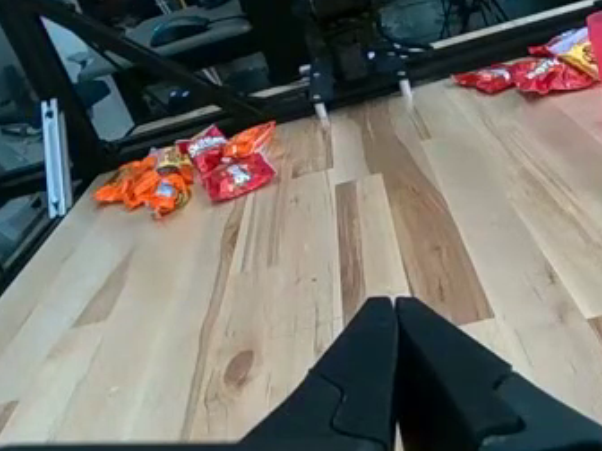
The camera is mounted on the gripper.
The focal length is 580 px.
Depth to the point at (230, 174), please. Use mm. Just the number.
604

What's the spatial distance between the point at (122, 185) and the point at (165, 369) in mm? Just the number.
344

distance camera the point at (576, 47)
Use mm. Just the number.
604

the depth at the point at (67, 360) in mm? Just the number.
417

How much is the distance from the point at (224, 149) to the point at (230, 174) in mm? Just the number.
67

